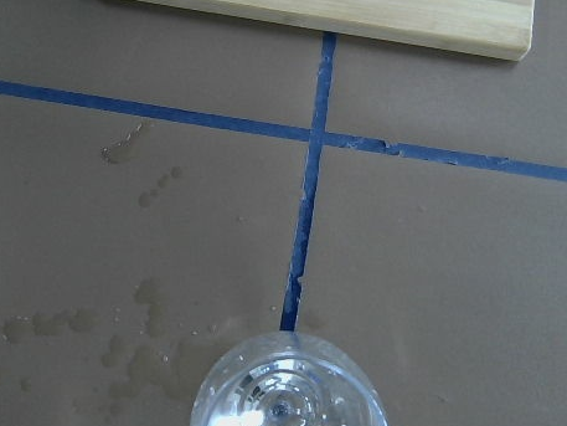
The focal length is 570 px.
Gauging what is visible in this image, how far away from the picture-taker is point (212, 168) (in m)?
0.41

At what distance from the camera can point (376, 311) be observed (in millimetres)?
392

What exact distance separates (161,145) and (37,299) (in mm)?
136

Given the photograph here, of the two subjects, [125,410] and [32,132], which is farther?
[32,132]

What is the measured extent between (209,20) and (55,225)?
0.622ft

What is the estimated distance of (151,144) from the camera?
408mm

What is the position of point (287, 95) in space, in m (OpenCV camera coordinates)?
(0.003, -0.087, 0.421)

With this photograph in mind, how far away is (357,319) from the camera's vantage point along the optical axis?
390 millimetres

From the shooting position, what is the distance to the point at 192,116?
41.4 cm

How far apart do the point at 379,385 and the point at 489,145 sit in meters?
0.19

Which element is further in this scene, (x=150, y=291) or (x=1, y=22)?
(x=1, y=22)

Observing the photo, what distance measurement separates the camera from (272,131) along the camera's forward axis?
0.41 m

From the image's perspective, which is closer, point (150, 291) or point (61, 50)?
point (150, 291)

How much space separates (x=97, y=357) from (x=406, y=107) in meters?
0.28

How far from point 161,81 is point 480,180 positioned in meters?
0.24

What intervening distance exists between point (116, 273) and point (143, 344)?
0.05m

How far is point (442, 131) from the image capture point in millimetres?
421

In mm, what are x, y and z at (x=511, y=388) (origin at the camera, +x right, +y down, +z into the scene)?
(149, 115, 387)

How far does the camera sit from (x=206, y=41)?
1.401 ft

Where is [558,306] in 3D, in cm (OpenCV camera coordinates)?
(18.6, 6.3, 39.9)

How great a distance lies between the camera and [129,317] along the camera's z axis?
0.38 metres
